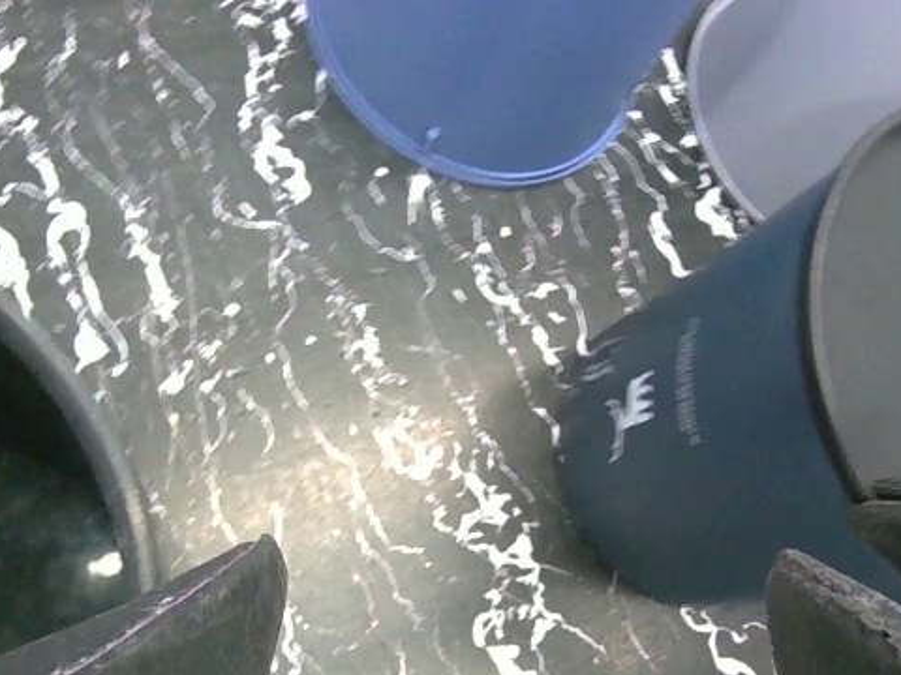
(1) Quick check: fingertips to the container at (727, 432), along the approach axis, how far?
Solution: Around 16.9 cm forward.
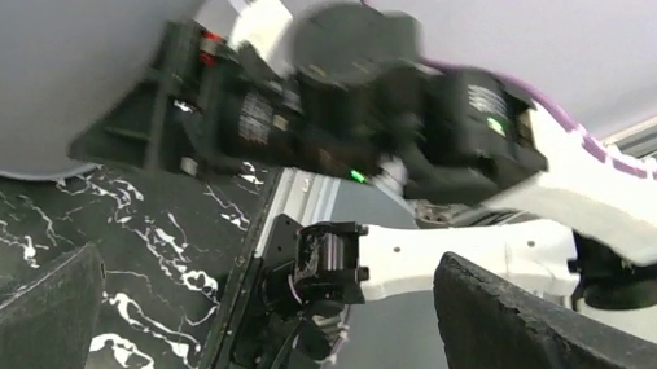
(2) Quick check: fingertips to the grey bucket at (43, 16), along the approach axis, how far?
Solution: Around 22.0 cm forward.
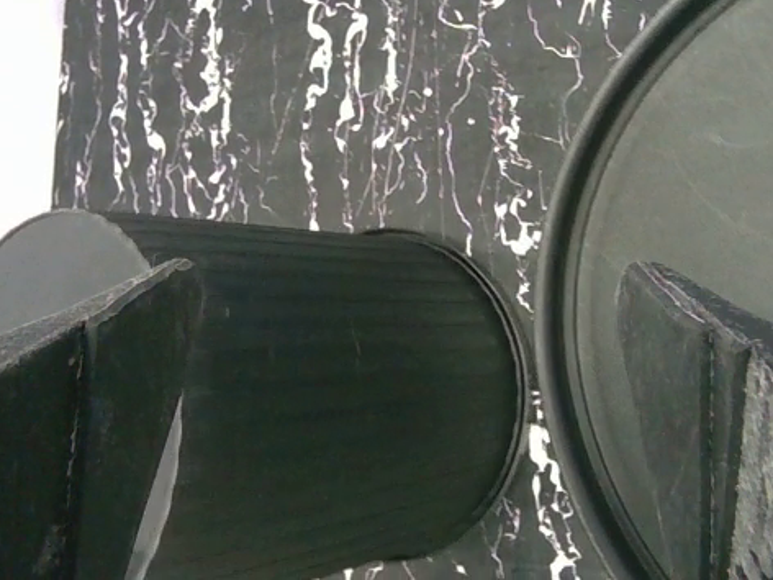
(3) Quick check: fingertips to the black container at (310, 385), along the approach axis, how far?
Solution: Around 6.5 cm forward.
